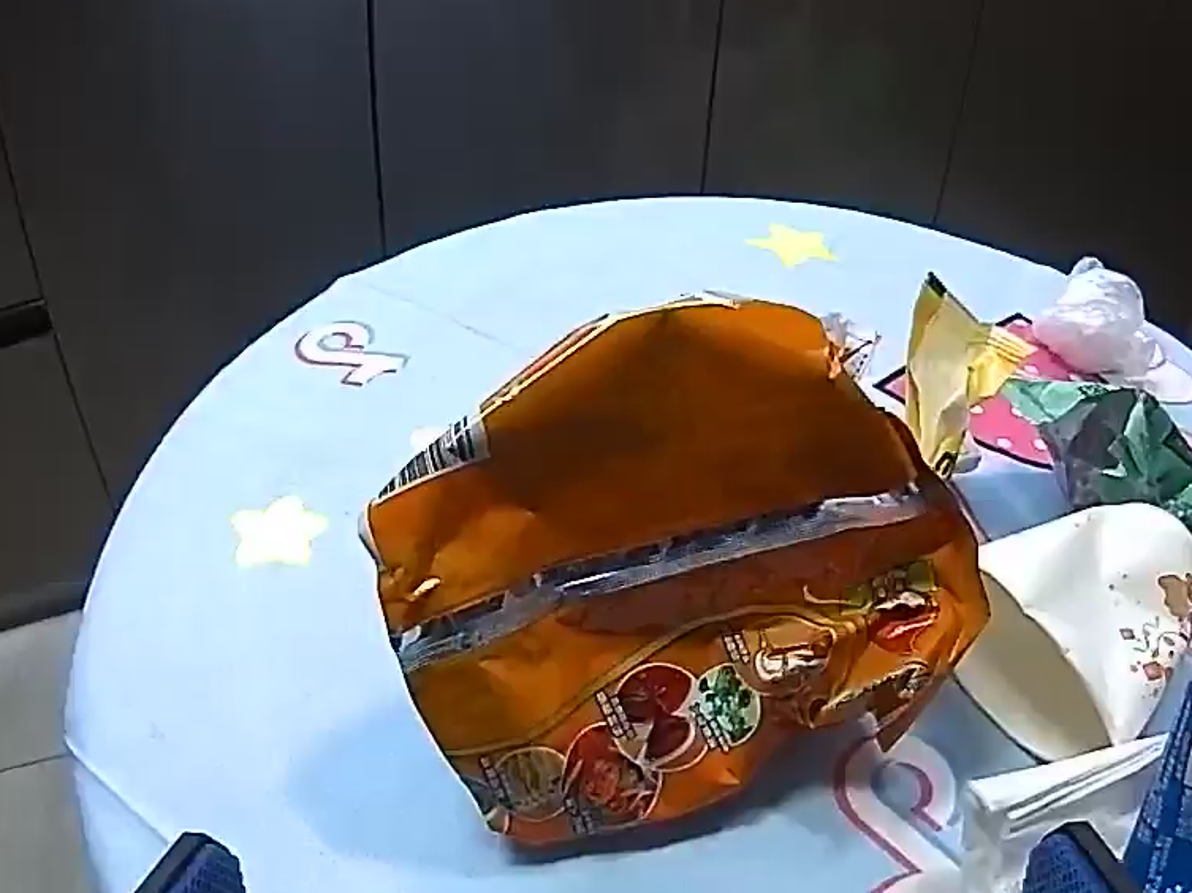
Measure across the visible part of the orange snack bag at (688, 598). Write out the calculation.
Physical span ≈ 12.9 cm
Opposite edges: (579, 327), (761, 780)
Span in the image = √((761 − 579)² + (780 − 327)²) = 488 px
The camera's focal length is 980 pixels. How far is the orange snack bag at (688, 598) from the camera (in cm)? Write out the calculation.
Depth = focal length × physical span / span in the image = 980 × 12.9 / 488 = 25.9 cm
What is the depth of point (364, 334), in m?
0.423
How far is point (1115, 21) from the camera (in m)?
0.987
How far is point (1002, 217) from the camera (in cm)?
116.2
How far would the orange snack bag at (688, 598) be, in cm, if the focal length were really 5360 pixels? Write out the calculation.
Depth = focal length × physical span / span in the image = 5360 × 12.9 / 488 = 141.7 cm
